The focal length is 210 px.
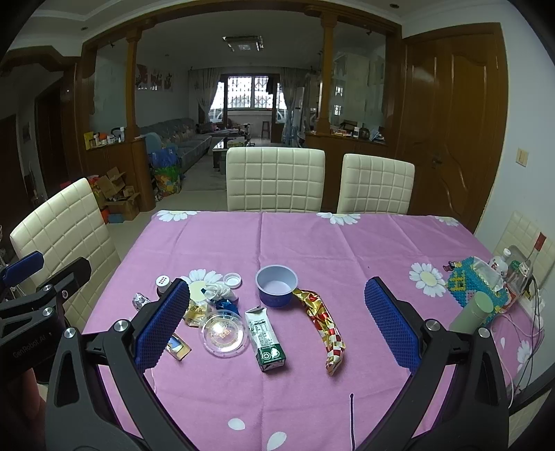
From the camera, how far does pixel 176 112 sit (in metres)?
4.314

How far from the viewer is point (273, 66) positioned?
14.982 feet

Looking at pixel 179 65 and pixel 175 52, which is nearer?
pixel 175 52

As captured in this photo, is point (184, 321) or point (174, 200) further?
point (174, 200)

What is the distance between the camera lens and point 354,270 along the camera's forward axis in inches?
20.63

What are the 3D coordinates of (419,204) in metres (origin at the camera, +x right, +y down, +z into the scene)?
(1.268, -0.169, 1.603)

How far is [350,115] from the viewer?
2260 millimetres

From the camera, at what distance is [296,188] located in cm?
87.2

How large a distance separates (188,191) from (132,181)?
33.49 inches

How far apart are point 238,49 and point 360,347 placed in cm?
477.7

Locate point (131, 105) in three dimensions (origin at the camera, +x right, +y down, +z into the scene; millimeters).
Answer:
(-1560, -1265, 1645)

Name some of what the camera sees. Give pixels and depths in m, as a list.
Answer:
- torn box (178, 348): 0.311 m

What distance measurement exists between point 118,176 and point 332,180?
232.3cm

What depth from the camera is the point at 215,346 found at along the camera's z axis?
33.1 centimetres

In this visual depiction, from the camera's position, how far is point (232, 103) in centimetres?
516.4

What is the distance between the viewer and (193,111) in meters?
5.077

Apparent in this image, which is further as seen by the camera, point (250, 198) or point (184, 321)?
point (250, 198)

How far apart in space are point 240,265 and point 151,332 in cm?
46.0
